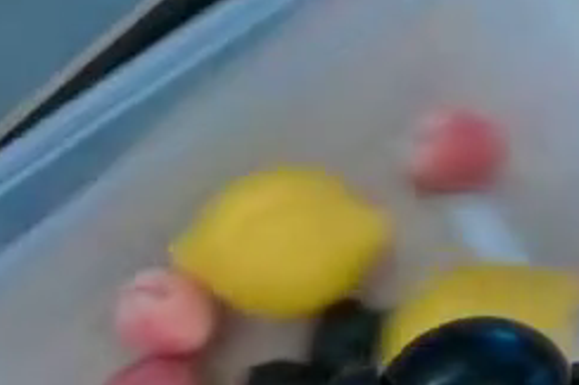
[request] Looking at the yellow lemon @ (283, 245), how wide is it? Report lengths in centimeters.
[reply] Probably around 4.7 centimeters.
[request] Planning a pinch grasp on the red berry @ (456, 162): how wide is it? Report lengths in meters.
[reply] That'd be about 0.031 meters.
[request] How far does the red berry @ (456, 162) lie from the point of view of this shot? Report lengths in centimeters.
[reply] About 24.4 centimeters from the camera.
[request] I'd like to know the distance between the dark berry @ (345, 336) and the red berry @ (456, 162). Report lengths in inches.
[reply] roughly 2.6 inches
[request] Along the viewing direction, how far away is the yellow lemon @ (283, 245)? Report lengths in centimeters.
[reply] Somewhere near 21.6 centimeters.
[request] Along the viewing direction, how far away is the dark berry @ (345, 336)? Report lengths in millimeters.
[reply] 224 millimeters from the camera.
